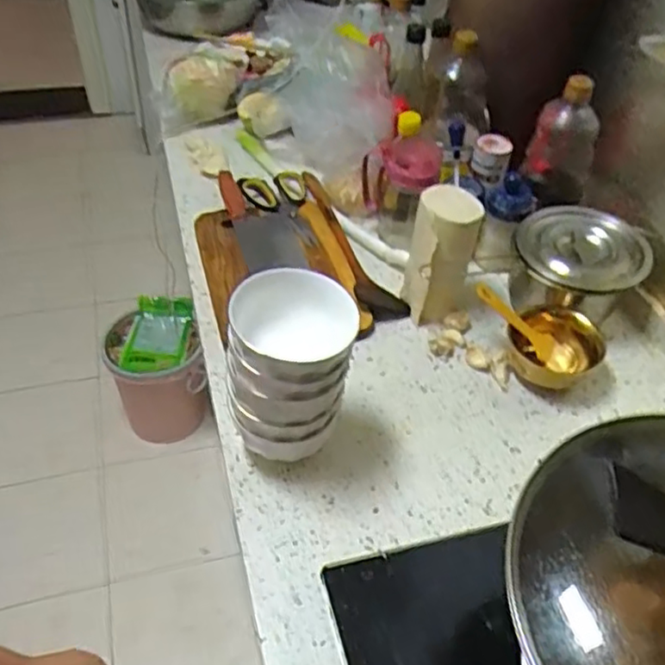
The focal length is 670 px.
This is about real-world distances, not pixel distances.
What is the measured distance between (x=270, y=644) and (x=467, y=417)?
0.343 meters

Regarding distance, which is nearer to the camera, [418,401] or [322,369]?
[322,369]

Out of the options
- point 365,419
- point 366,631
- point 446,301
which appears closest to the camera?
point 366,631

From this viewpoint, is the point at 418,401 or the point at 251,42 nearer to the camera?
the point at 418,401

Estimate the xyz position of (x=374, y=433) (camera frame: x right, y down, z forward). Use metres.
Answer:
(0.049, 0.118, 0.783)

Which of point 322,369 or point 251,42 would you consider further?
point 251,42

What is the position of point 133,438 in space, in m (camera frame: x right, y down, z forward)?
(-0.489, 0.262, 1.653)

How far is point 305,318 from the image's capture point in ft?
2.202

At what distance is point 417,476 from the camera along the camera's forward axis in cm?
74.3

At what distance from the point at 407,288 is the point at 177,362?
0.792 meters

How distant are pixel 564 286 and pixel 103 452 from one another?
48.19 inches

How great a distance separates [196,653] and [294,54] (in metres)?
1.188

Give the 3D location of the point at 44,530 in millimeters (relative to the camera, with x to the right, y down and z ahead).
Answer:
(-654, 448, 1523)

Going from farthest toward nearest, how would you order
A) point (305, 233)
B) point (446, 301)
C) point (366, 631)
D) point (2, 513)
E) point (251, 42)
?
point (2, 513) → point (251, 42) → point (305, 233) → point (446, 301) → point (366, 631)

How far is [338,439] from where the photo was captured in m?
0.772

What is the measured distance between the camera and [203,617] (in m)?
1.383

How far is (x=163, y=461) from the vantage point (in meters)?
1.637

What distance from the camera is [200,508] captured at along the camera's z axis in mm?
1572

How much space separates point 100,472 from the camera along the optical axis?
1636mm

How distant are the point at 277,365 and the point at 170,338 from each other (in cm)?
97.6

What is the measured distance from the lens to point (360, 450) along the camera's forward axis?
76.4 centimetres

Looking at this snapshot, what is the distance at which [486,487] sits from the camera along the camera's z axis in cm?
74.5
